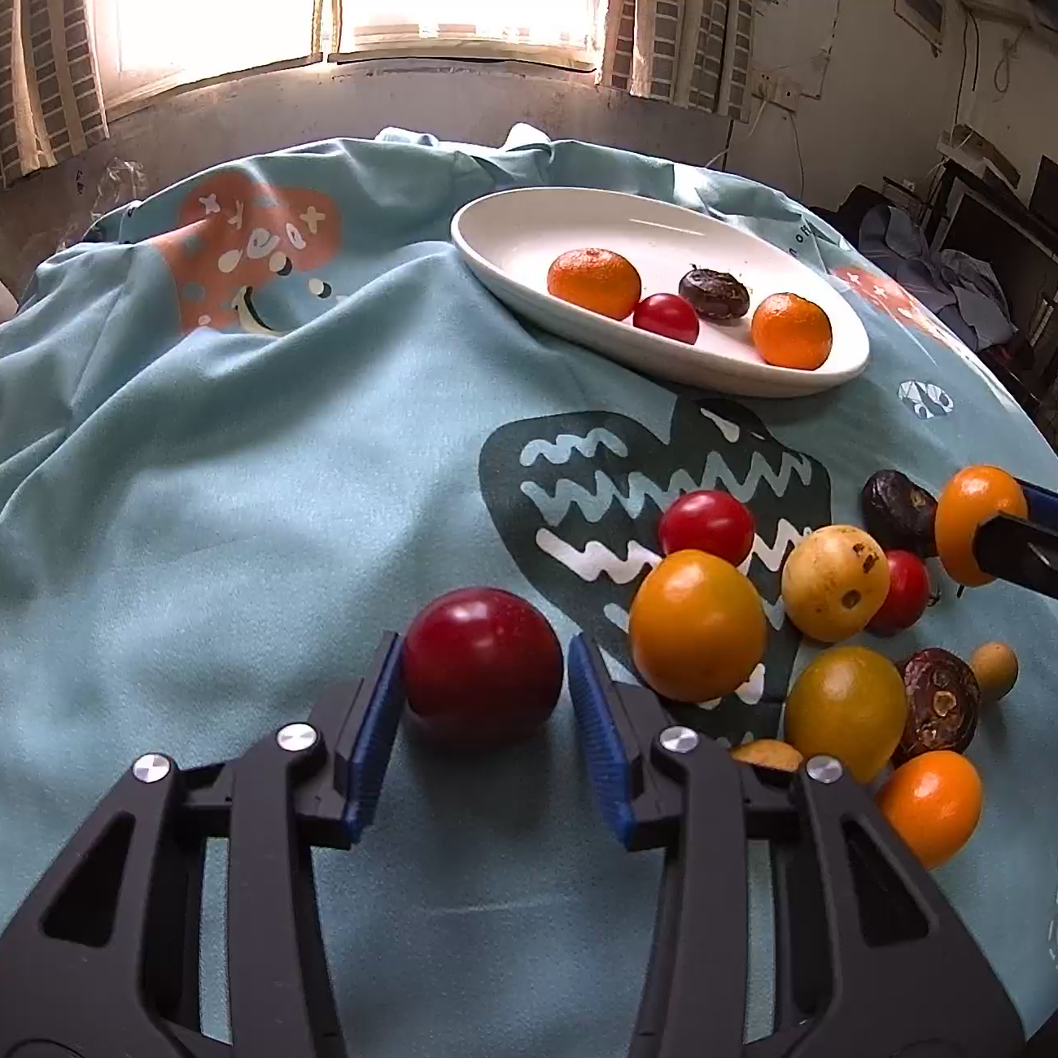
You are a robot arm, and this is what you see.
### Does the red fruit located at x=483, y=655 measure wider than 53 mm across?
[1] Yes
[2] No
[2] No

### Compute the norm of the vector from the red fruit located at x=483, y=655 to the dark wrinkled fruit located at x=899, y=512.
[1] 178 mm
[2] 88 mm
[1] 178 mm

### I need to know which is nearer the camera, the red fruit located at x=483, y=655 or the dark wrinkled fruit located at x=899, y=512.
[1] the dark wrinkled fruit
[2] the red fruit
[2] the red fruit

